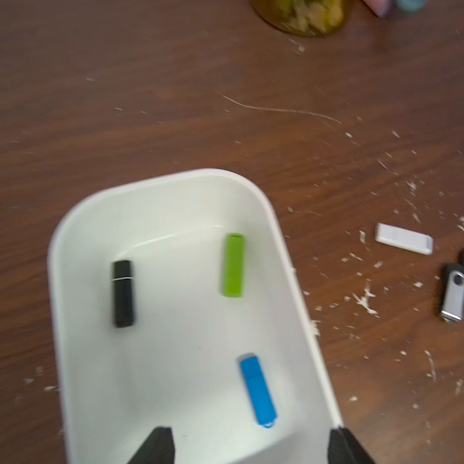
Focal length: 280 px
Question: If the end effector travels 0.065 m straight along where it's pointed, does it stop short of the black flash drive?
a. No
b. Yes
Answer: b

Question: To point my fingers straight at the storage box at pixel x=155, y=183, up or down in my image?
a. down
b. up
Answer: b

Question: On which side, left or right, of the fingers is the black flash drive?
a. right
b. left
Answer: b

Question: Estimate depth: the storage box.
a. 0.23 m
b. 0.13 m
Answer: a

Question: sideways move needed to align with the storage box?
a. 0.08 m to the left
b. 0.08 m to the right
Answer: a

